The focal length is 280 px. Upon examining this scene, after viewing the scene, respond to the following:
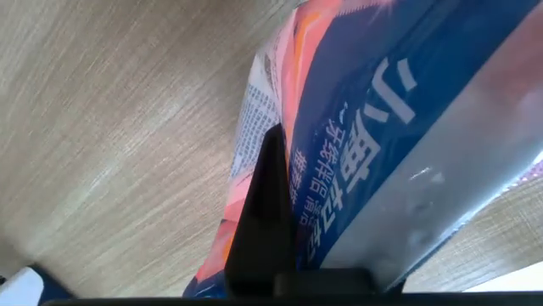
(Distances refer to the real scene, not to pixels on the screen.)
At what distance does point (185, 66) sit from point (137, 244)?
0.175 meters

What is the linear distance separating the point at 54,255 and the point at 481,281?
1.325 ft

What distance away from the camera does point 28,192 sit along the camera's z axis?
26.8 centimetres

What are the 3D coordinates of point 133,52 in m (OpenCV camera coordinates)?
(-0.100, -0.073, 0.201)

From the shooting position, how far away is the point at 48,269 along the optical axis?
300 mm

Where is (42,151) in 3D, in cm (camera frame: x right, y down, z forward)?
(-20.7, 0.0, 24.7)

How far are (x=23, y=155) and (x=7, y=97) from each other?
5.3 cm

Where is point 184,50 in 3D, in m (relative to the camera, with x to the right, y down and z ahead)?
(-0.061, -0.071, 0.193)

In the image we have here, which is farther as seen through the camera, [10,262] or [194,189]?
[10,262]

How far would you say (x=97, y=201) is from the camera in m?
0.254

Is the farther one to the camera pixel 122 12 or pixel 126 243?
pixel 126 243

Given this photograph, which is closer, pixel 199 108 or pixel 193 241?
pixel 199 108

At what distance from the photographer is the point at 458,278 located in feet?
0.715

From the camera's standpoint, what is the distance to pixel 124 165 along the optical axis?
234mm

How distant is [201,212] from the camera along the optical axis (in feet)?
0.773

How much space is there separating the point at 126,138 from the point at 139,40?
79mm

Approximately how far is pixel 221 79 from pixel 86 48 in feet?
0.357

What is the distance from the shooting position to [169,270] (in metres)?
0.265

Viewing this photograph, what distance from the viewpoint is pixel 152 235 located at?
254mm

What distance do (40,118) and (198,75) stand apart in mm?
155

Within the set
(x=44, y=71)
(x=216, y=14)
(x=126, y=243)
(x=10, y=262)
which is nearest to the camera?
(x=216, y=14)

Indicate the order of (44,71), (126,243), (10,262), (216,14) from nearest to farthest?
(216,14) → (44,71) → (126,243) → (10,262)

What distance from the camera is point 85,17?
0.654 feet
